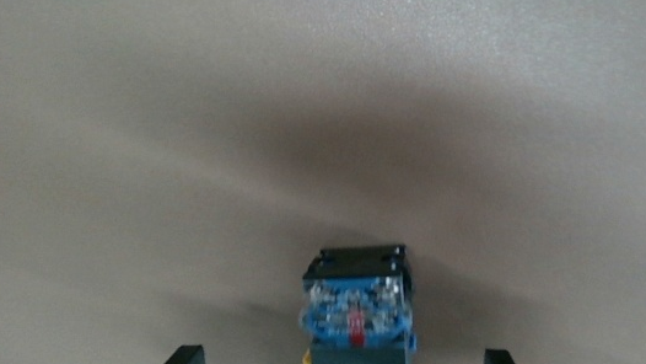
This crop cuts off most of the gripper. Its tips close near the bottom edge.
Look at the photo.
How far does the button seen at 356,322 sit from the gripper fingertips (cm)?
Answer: About 2.1 centimetres
